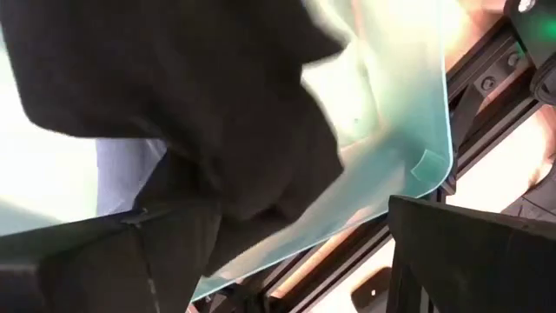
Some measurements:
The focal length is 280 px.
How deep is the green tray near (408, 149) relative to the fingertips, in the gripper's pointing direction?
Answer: around 81 mm
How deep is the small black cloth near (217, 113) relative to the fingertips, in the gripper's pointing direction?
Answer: around 25 mm
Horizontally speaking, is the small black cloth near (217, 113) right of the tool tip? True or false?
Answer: false
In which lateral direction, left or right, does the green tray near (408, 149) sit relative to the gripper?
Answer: right
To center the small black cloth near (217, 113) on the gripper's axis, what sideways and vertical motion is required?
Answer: left by 37 mm; up by 31 mm
